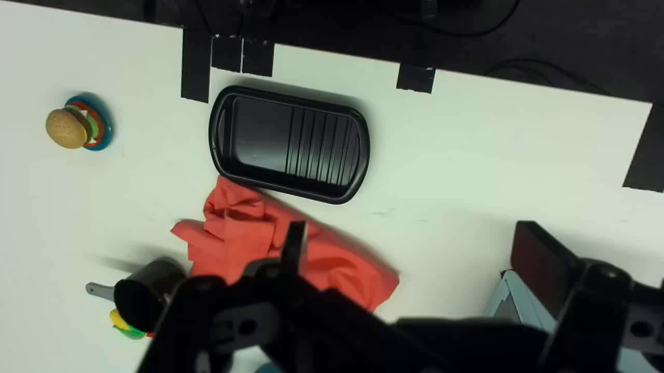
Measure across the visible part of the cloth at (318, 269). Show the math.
Actual span ~ 37.9 cm
Edge pixels: (192, 220), (389, 297)
Span in the image = sqrt((389 - 192)**2 + (297 - 220)**2) = 212 px
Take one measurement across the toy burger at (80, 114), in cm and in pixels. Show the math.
Actual span ~ 9.2 cm
Edge pixels: (77, 148), (82, 96)
Span in the image = sqrt((82 - 77)**2 + (148 - 96)**2) = 52 px
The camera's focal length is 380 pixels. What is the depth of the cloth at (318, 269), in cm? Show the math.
Distance = focal length * actual span / span in the image = 380 * 37.9 / 212 = 67.9 cm
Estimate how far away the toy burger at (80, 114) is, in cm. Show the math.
Distance = focal length * actual span / span in the image = 380 * 9.2 / 52 = 67.2 cm
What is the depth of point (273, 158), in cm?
61.6
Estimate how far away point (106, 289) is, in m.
0.72
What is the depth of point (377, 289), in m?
0.62
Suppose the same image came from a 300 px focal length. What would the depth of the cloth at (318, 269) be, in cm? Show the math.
Distance = focal length * actual span / span in the image = 300 * 37.9 / 212 = 53.6 cm
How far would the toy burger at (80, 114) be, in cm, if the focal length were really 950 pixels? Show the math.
Distance = focal length * actual span / span in the image = 950 * 9.2 / 52 = 168.1 cm
